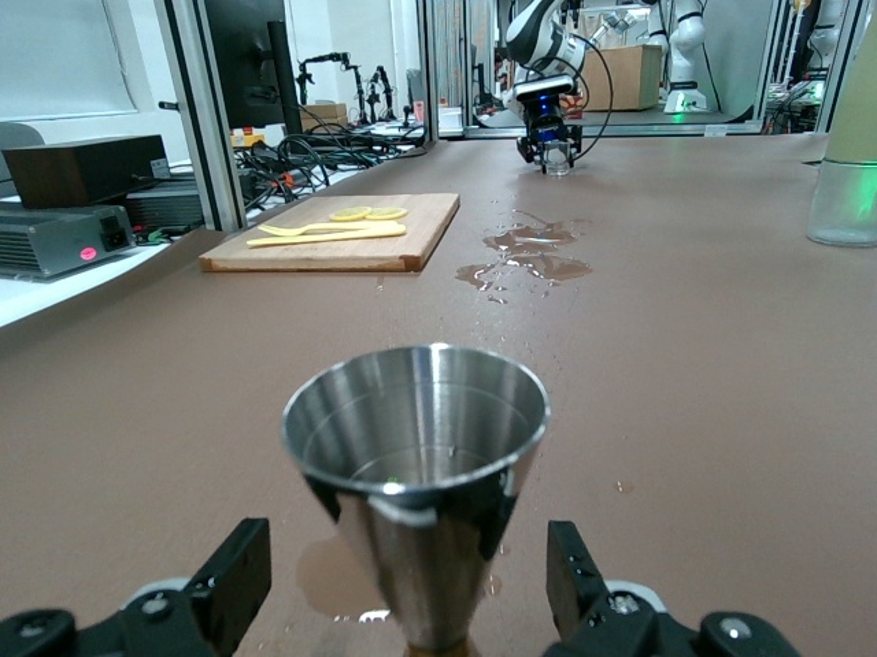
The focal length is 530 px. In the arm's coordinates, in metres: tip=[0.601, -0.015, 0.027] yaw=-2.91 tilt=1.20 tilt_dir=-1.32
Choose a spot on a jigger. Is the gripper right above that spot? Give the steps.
Jigger: pixel (413, 441)
Going straight down, the gripper lands at: (421, 622)
Gap right in the picture ≈ 0.007 m
Gap up in the picture ≈ -0.026 m (measured parallel to the ground, though from here the point appears above the landing spot)
Picture right, in the arm's axes = (cos(yaw), sin(yaw)) = (cos(-2.91), sin(-2.91)) = (-0.973, -0.230)
Picture up, in the arm's axes = (-sin(yaw), cos(yaw)) = (0.230, -0.973)
Move = gap right × picture right + gap up × picture up = 0.007 × (-0.973, -0.230) + (-0.026) × (0.230, -0.973) = (-0.013, 0.024) m
Target = tip + move = (0.601, -0.015) + (-0.013, 0.024) = (0.588, 0.009) m
Distance to move = √((-0.013)² + 0.024²) = 0.027 m
Lined up (within 0.02 m)? 0.027 ≥ 0.02, so no
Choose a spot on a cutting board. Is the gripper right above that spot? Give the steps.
Cutting board: pixel (406, 252)
Going straight down, the gripper lands at: (421, 622)
Gap right in the picture ≈ -0.028 m
Gap up in the picture ≈ 0.395 m
Picture right, in the arm's axes = (cos(yaw), sin(yaw)) = (cos(-2.91), sin(-2.91)) = (-0.973, -0.230)
Picture up, in the arm's axes = (-sin(yaw), cos(yaw)) = (0.230, -0.973)
Move = gap right × picture right + gap up × picture up = -0.028 × (-0.973, -0.230) + 0.395 × (0.230, -0.973) = (0.118, -0.378) m
Target = tip + move = (0.601, -0.015) + (0.118, -0.378) = (0.719, -0.393) m
Distance to move = √(0.118² + (-0.378)²) = 0.396 m
Lined up (within 0.02 m)? 0.396 ≥ 0.02, so no
